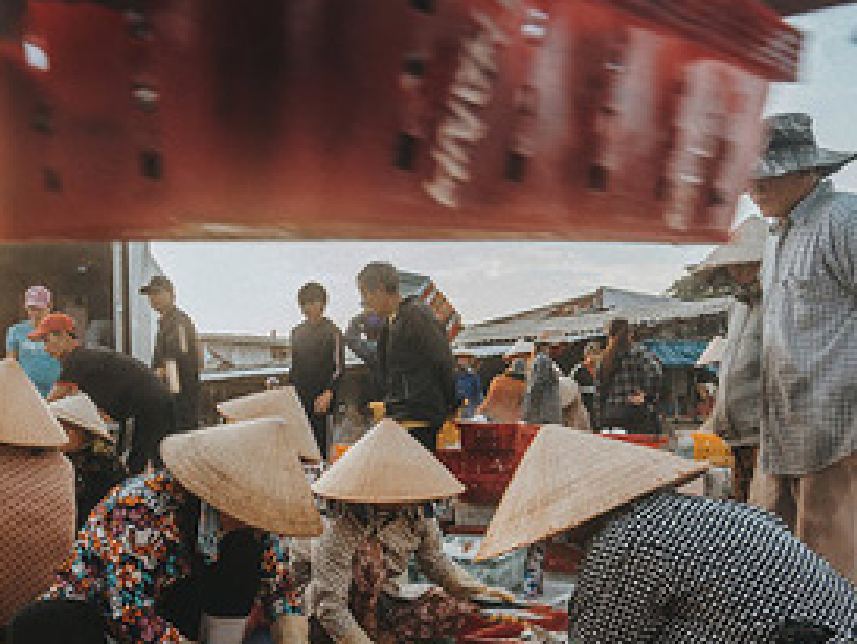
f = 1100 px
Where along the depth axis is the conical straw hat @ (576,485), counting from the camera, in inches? 85.8 in.
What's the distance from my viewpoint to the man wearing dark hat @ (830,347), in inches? 115.9 in.
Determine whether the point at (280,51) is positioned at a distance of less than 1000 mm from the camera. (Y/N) Y.
